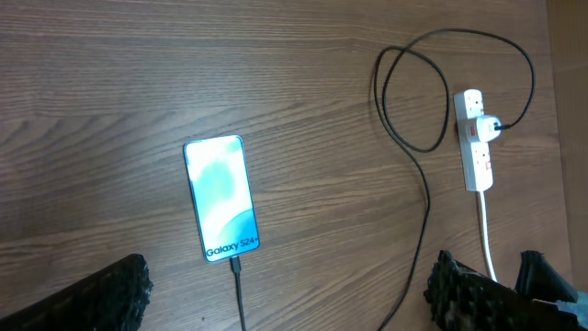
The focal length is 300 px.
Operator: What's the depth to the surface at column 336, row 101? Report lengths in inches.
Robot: ~19.1 in
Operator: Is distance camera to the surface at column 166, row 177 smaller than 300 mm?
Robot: Nope
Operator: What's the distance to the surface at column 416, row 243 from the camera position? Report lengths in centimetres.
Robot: ~55.9 cm
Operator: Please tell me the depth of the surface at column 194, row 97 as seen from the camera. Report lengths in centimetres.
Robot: ~38.7 cm
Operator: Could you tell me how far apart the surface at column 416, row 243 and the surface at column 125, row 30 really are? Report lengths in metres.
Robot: ~0.567 m
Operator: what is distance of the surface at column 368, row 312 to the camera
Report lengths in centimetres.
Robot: ~50.6 cm
